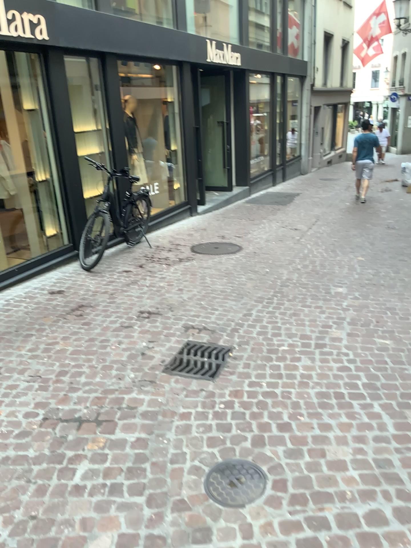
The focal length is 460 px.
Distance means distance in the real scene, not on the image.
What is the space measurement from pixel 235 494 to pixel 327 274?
323 cm

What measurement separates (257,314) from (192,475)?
6.44ft

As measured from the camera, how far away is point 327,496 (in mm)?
1970

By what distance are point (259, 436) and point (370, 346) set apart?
1302 mm

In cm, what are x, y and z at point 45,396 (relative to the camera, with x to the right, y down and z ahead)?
(-99, 80, 283)

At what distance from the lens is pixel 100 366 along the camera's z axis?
3.17m

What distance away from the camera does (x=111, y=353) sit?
3354mm

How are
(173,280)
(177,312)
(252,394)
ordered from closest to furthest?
(252,394), (177,312), (173,280)

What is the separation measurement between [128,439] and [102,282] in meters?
2.63

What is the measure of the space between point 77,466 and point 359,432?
4.73 feet

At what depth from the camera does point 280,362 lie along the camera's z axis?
3.15m

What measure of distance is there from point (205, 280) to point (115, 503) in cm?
298

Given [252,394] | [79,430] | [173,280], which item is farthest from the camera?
[173,280]

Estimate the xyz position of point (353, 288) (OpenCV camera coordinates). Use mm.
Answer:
(1441, 204, 4422)

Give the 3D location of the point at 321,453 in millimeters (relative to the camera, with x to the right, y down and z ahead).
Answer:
(570, 909, 2232)

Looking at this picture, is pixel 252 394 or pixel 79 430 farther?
pixel 252 394

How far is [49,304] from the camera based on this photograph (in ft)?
14.1

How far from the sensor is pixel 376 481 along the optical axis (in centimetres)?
204

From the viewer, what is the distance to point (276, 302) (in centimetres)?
420

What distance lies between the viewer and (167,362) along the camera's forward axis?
3227 millimetres

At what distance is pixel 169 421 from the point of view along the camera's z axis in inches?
101
